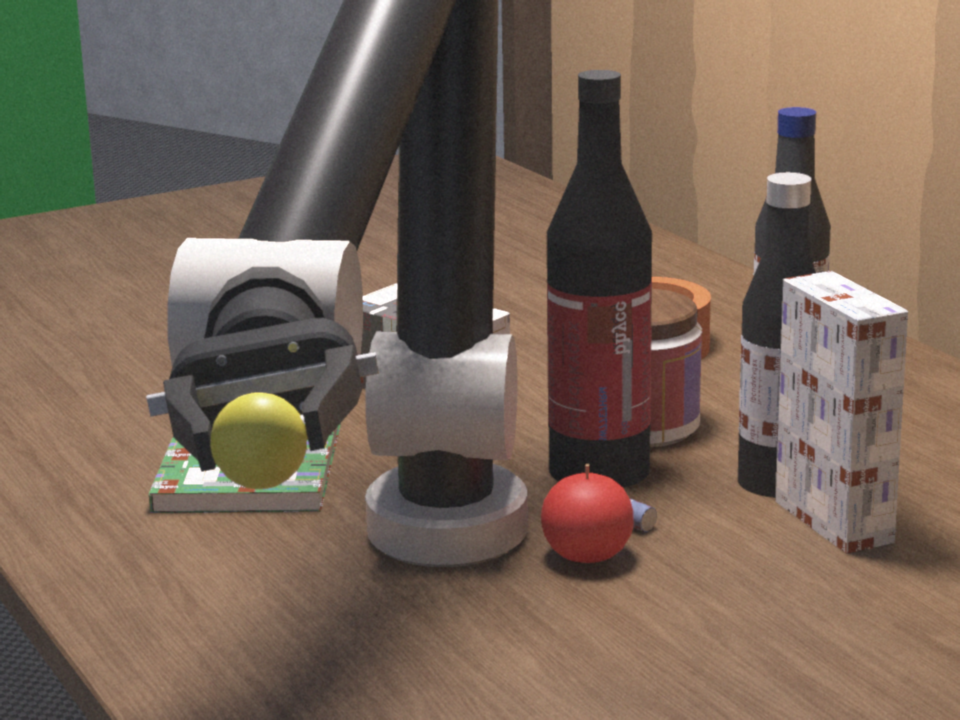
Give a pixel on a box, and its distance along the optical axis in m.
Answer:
(840, 409), 1.337 m

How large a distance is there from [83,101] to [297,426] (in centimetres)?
290.0

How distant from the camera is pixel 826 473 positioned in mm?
1367

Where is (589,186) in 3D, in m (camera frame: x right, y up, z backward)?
(0.077, 0.122, -1.403)

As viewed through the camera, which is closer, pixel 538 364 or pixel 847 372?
pixel 847 372

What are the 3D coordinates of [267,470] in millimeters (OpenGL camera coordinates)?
(-86, -45, -811)

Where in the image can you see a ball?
(259,441)

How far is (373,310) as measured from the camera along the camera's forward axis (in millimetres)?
1636

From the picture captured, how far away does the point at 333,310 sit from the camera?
1078mm

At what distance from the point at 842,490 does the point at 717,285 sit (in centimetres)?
56.5

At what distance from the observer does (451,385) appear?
132.4cm

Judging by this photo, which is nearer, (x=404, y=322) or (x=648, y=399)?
(x=404, y=322)

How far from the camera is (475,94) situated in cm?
132.7

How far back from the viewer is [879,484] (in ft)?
4.435

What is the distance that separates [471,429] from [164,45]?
390.1 cm

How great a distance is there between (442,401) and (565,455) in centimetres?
17.3

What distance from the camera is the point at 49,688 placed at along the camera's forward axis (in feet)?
8.131

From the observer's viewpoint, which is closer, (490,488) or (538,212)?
(490,488)

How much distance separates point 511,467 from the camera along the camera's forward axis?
4.948ft
